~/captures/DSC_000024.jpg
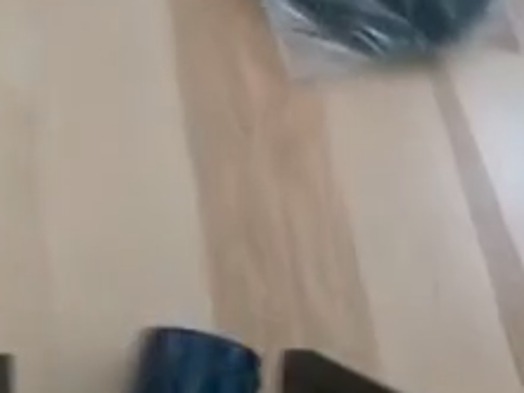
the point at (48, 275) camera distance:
20.2 cm
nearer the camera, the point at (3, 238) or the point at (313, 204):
The point at (3, 238)
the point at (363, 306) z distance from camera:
24.4 cm
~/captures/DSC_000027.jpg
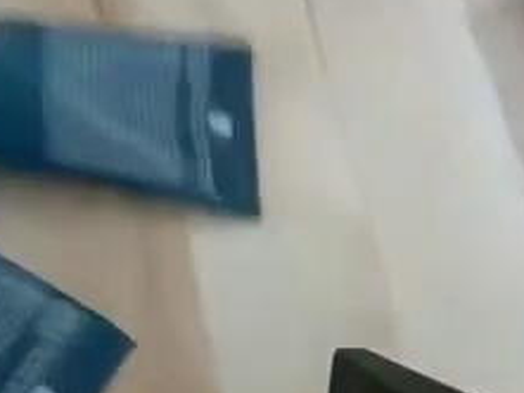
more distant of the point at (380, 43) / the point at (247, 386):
The point at (380, 43)
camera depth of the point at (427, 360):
19.9 cm
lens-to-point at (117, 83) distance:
18.3 cm
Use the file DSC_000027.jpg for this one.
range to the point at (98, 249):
18.1 cm
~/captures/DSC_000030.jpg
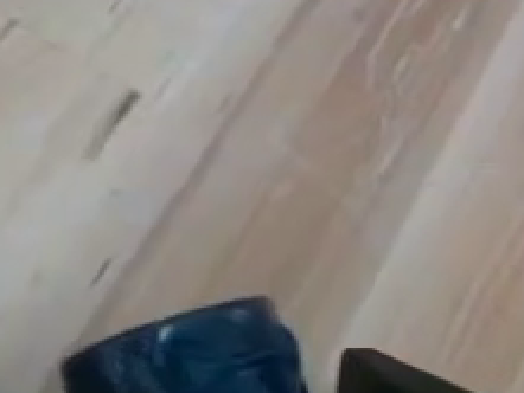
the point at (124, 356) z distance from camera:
8.7 cm
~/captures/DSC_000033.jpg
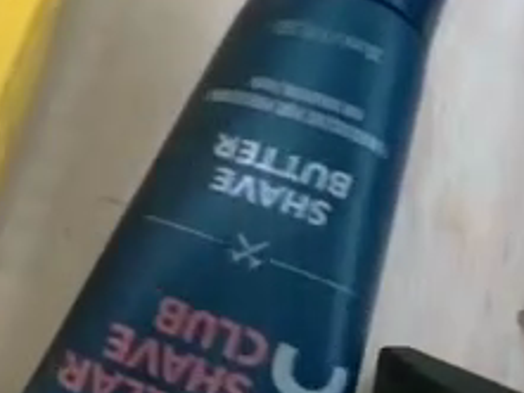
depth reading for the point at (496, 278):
13.7 cm
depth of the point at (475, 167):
14.4 cm
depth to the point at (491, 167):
14.5 cm
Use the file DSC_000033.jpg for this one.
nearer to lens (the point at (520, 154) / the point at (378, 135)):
The point at (378, 135)
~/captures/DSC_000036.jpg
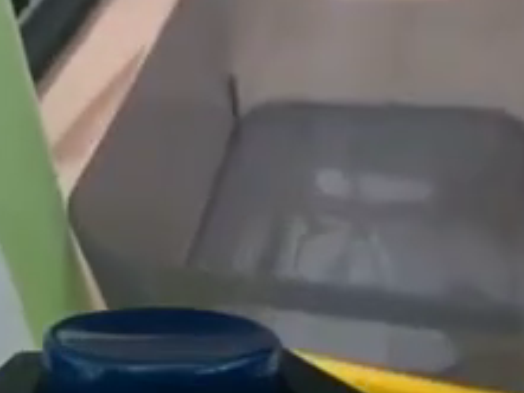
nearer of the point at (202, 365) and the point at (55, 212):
The point at (202, 365)
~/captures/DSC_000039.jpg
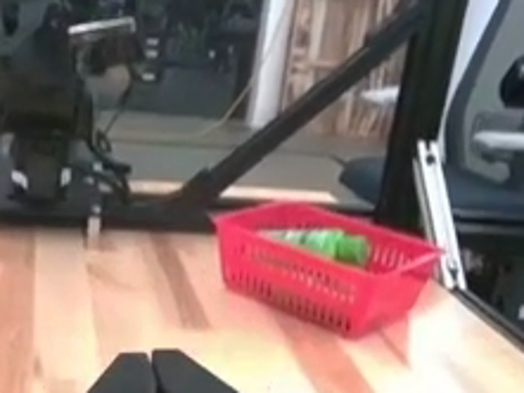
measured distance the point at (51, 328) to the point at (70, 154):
24.7 cm
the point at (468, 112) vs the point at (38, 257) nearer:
The point at (38, 257)
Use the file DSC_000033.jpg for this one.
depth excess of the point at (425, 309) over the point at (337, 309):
3.1 cm
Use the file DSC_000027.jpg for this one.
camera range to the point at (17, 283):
15.9 cm
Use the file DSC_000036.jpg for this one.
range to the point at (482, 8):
32.5 cm
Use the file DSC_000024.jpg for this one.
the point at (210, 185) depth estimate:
23.8 cm
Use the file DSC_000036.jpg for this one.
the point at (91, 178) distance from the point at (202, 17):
12.5 cm
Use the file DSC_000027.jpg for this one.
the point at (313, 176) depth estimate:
20.8 cm
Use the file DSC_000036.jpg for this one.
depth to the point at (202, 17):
31.3 cm
